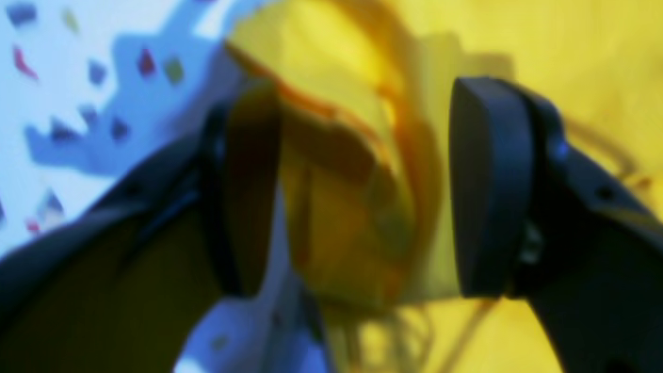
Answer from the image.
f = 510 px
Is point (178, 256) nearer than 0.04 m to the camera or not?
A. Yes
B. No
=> B. No
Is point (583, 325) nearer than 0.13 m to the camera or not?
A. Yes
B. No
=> A. Yes
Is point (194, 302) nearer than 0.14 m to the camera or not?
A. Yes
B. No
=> A. Yes
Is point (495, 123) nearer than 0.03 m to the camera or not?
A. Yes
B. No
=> B. No
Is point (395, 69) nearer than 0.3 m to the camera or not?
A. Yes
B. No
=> A. Yes
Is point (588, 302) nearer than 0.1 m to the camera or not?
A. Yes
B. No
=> A. Yes
